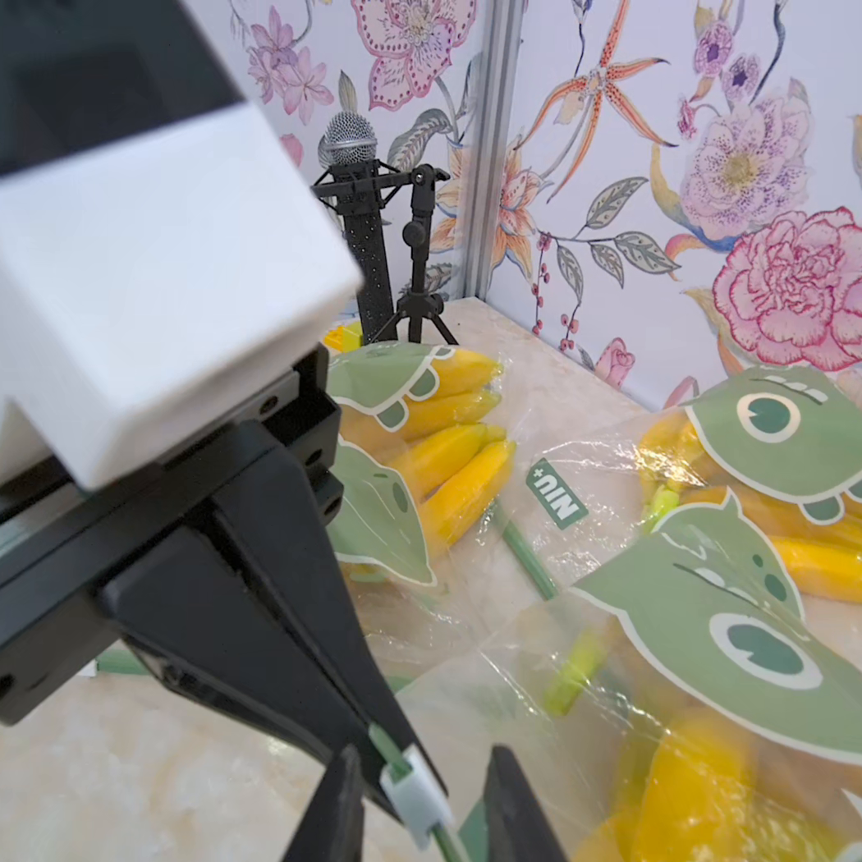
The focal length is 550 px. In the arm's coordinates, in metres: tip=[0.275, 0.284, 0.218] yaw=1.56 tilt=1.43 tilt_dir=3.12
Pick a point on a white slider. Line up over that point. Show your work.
White slider: at (411, 797)
Going straight down, the gripper lands at: (428, 830)
Offset right in the picture ≈ -0.003 m
Offset up in the picture ≈ 0.004 m
Picture right, in the arm's axes = (cos(yaw), sin(yaw)) = (cos(1.56), sin(1.56)) = (0.011, 1.000)
Picture up, in the arm's axes = (-sin(yaw), cos(yaw)) = (-1.000, 0.011)
Move = offset right × picture right + offset up × picture up = -0.003 × (0.011, 1.000) + 0.004 × (-1.000, 0.011) = (-0.004, -0.003) m
New position = tip + move = (0.275, 0.284) + (-0.004, -0.003) = (0.271, 0.281) m
Length of the move = √((-0.004)² + (-0.003)²) = 0.005 m
Already lined up (within 0.02 m)? 0.005 < 0.02, so yes
